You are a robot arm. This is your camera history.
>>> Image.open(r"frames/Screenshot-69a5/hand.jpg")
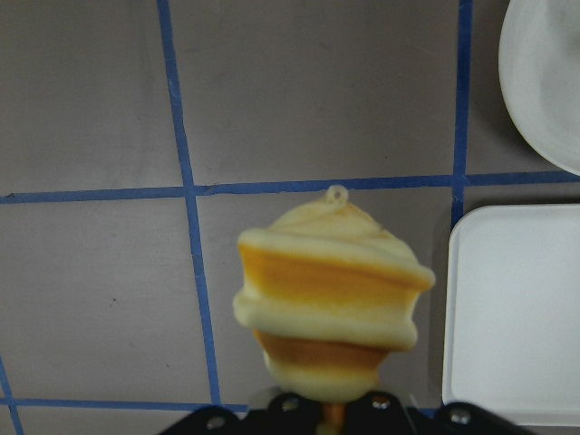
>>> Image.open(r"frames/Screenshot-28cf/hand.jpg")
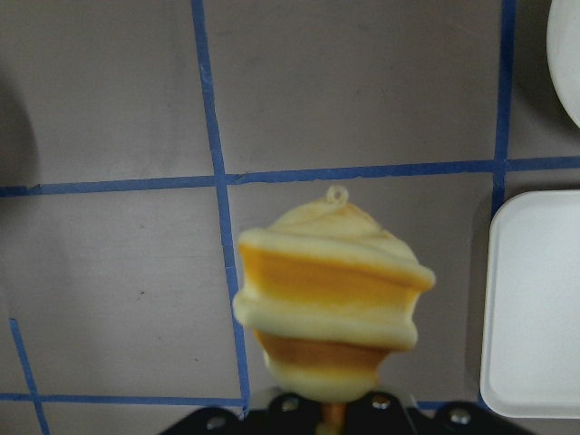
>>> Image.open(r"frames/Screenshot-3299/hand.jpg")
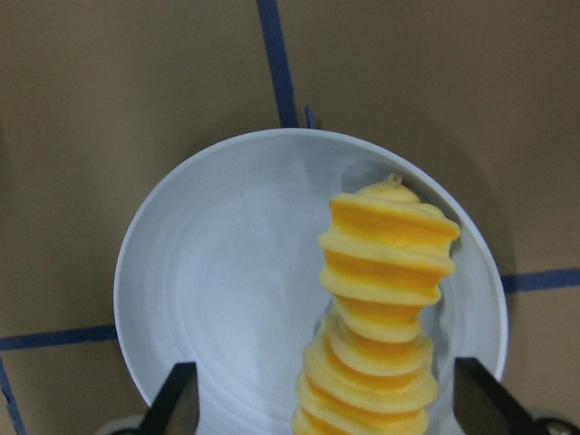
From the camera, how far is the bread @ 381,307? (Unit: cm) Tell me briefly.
18.0 cm or so.
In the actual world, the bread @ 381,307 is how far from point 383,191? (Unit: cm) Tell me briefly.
~5.1 cm
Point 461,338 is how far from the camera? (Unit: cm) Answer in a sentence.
It's roughly 21.1 cm from the lens.
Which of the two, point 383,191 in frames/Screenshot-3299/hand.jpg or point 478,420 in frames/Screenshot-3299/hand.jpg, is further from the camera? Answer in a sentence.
Point 383,191 in frames/Screenshot-3299/hand.jpg is further away.
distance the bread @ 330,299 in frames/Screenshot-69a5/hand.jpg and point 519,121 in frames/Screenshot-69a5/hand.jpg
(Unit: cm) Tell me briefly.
About 28.3 cm apart.
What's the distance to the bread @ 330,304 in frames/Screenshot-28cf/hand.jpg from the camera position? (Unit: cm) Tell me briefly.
Estimated at 10.8 cm.
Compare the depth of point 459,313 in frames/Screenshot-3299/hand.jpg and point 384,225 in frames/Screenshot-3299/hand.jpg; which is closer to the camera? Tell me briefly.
Point 384,225 in frames/Screenshot-3299/hand.jpg.
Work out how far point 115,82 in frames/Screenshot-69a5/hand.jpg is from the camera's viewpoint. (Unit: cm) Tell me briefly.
Looks like 36.6 cm.
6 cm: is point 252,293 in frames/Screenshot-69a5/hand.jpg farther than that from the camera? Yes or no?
yes
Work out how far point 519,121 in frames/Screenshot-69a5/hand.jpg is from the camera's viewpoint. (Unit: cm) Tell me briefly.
Roughly 32.0 cm from the viewpoint.
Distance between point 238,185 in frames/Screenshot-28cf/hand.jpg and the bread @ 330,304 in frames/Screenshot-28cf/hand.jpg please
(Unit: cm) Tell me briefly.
28.0 cm or so.
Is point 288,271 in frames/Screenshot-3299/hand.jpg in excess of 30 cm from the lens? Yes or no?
no
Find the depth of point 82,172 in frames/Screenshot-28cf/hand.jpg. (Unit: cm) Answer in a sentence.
The depth is 39.0 cm.
